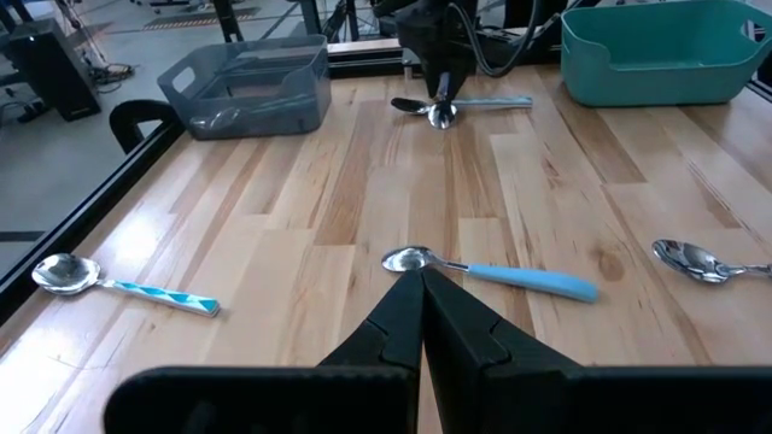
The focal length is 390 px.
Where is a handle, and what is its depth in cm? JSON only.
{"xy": [559, 283], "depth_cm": 27.4}
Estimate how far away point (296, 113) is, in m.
0.484
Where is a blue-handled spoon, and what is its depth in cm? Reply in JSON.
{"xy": [414, 257], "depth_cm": 31.0}
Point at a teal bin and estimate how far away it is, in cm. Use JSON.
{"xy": [668, 53], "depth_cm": 51.8}
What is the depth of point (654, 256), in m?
0.294
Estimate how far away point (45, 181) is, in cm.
229.3
